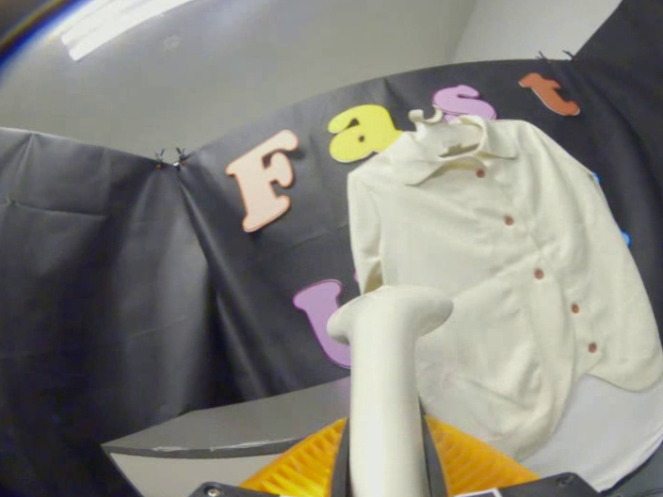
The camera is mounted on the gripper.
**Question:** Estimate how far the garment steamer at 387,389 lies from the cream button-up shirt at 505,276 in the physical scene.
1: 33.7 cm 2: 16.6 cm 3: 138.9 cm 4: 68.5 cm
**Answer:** 1

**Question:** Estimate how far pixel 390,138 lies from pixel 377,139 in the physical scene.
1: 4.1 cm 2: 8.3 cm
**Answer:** 1

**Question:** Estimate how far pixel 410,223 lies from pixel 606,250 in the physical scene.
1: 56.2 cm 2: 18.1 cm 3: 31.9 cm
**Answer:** 3

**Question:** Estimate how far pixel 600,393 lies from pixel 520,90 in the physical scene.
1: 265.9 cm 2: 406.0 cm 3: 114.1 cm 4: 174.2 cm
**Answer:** 3

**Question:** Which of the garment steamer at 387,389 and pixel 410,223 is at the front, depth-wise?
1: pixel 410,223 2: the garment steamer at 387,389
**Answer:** 2

